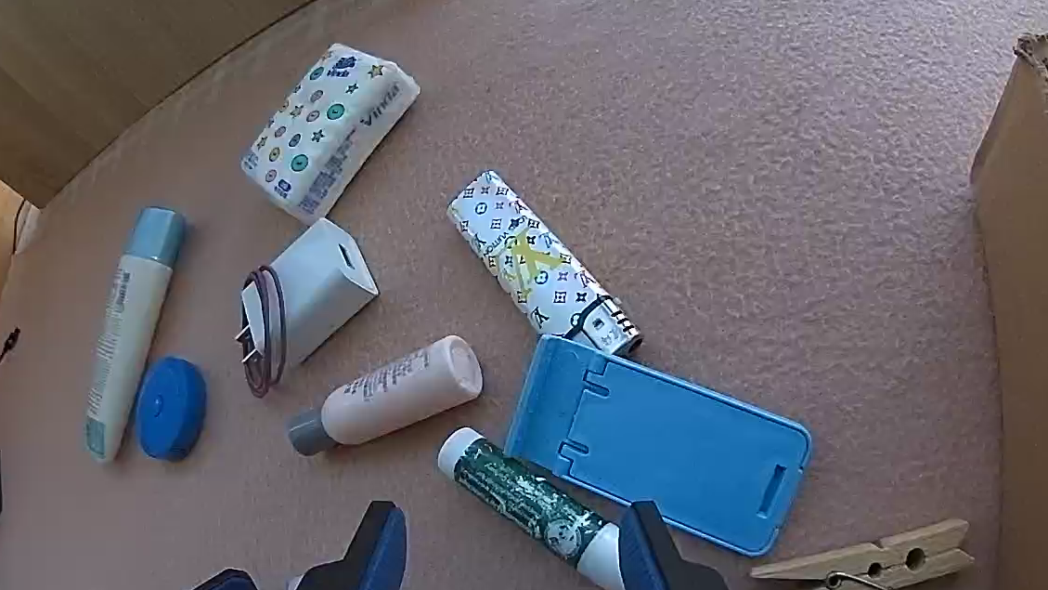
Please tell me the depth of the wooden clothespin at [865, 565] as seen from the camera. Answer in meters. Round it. 0.11 meters
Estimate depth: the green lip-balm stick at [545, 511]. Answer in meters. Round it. 0.15 meters
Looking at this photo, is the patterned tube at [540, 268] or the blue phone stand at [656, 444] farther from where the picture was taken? the patterned tube
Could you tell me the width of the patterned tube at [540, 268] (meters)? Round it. 0.02 meters
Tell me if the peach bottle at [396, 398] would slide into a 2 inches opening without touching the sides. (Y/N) Y
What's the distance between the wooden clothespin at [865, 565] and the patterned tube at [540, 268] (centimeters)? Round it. 12 centimeters
